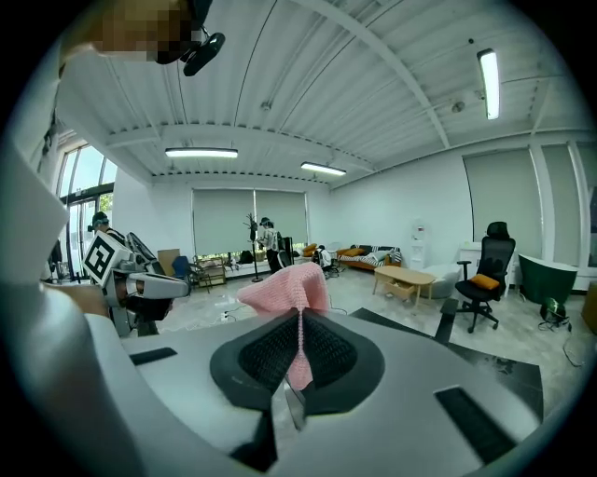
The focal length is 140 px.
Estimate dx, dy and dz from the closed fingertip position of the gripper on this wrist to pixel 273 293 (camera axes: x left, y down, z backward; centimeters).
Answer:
(1.9, -0.3, -1.9)

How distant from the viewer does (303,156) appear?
2885 millimetres

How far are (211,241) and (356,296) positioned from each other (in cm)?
367.7

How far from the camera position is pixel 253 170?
11.293 ft

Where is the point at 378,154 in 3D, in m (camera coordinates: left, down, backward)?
(-1.789, -2.004, -2.759)

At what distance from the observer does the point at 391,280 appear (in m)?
1.768

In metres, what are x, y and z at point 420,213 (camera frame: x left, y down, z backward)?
(-2.621, -0.571, -2.549)

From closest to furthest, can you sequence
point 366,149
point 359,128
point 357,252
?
point 359,128 < point 366,149 < point 357,252

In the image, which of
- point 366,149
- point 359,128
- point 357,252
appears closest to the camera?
point 359,128

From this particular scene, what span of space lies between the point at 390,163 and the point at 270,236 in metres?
3.363

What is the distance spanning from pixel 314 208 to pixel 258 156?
8.140ft

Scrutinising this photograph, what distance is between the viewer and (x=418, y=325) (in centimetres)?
121.2

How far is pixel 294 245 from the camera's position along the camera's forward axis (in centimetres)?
447.9

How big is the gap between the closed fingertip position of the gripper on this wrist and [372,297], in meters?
2.503

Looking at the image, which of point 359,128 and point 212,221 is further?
point 212,221

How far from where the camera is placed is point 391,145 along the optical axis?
2349mm

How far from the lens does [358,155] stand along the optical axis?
286.3 cm

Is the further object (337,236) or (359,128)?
(337,236)

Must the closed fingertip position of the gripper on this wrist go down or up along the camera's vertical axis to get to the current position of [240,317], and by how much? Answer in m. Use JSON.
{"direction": "down", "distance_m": 1.096}

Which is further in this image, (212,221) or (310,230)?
(310,230)

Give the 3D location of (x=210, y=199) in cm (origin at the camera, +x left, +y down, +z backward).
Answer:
(245.1, -106.7, -330.9)

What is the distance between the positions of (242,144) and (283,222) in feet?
8.029

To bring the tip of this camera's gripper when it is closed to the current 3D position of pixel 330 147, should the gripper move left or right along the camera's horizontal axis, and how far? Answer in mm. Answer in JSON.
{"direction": "right", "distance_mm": 609}

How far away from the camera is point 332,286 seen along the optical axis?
9.164 feet

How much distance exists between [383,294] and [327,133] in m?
2.994

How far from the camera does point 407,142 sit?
2.116 metres

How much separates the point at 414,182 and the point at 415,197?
35.1 centimetres
